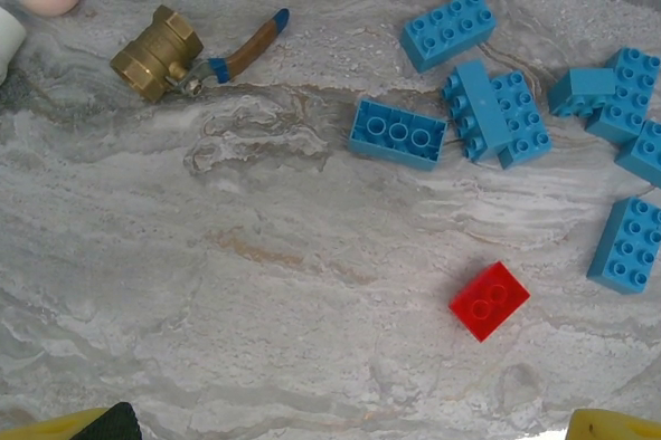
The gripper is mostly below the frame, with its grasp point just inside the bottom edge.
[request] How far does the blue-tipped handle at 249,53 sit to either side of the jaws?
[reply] 0.071 meters to the left
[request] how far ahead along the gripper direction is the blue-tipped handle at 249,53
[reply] 0.284 meters
